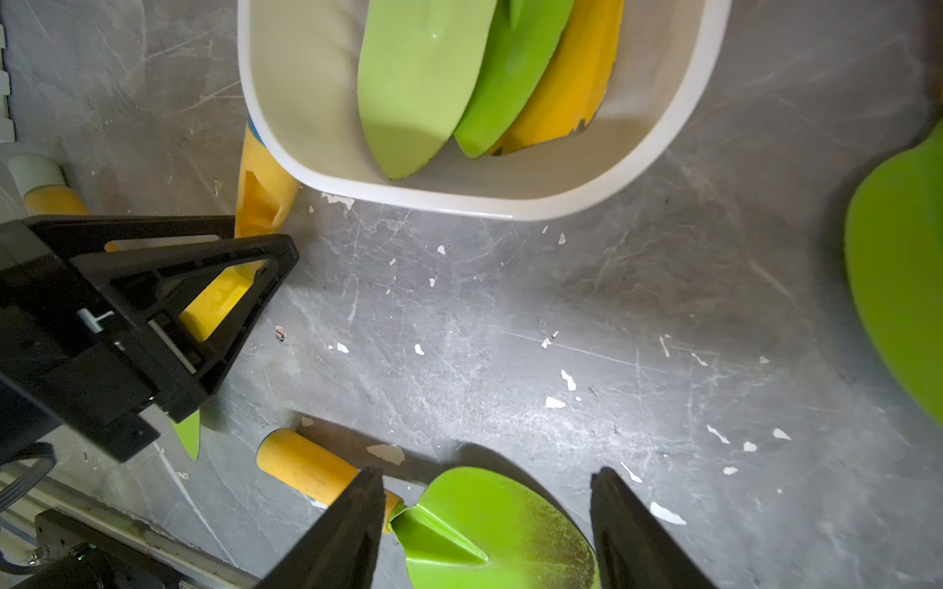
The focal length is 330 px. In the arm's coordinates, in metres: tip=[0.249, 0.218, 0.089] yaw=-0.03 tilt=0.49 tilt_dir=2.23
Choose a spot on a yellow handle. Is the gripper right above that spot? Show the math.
Yellow handle: pixel (292, 459)
Where the gripper would land: (529, 383)
Error right in the image: about -0.138 m
Error up in the image: about -0.053 m
Image right, in the arm's axes = (cos(yaw), sin(yaw)) = (cos(-0.03), sin(-0.03)) = (1.000, -0.030)
Image up, in the arm's axes = (-sin(yaw), cos(yaw)) = (0.030, 1.000)
Move = error right * image right + error up * image up = -0.138 * (1.000, -0.030) + (-0.053) * (0.030, 1.000) = (-0.140, -0.049) m
Goal = tip + move = (0.249, 0.218) + (-0.140, -0.049) = (0.109, 0.169) m
Length of the move = sqrt((-0.140)^2 + (-0.049)^2) = 0.148 m
Lined up (within 0.02 m)? 0.148 >= 0.02, so no
